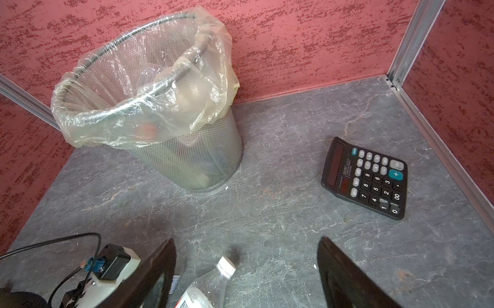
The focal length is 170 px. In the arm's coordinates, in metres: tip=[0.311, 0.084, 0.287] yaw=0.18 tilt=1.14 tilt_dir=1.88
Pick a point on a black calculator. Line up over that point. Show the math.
Black calculator: at (365, 178)
Going straight down, the gripper lands at: (283, 277)
Error right in the picture ≈ 0.181 m
Error up in the picture ≈ 0.143 m
Picture right, in the arm's axes = (cos(yaw), sin(yaw)) = (cos(0.18), sin(0.18)) = (0.984, 0.179)
Picture up, in the arm's axes = (-sin(yaw), cos(yaw)) = (-0.179, 0.984)
Move = error right · picture right + error up · picture up = 0.181 · (0.984, 0.179) + 0.143 · (-0.179, 0.984) = (0.153, 0.173) m
Goal = tip + move = (0.311, 0.084) + (0.153, 0.173) = (0.464, 0.257) m
Length of the move = √(0.153² + 0.173²) = 0.231 m
Lined up already (within 0.02 m)? 0.231 ≥ 0.02, so no
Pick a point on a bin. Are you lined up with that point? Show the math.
Bin: at (202, 160)
Going straight down, the gripper lands at: (283, 277)
Error right in the picture ≈ -0.121 m
Error up in the picture ≈ 0.173 m
Picture right, in the arm's axes = (cos(yaw), sin(yaw)) = (cos(0.18), sin(0.18)) = (0.984, 0.179)
Picture up, in the arm's axes = (-sin(yaw), cos(yaw)) = (-0.179, 0.984)
Move = error right · picture right + error up · picture up = -0.121 · (0.984, 0.179) + 0.173 · (-0.179, 0.984) = (-0.150, 0.149) m
Goal = tip + move = (0.311, 0.084) + (-0.150, 0.149) = (0.161, 0.233) m
Length of the move = √((-0.150)² + 0.149²) = 0.211 m
Lined up (within 0.02 m)? 0.211 ≥ 0.02, so no
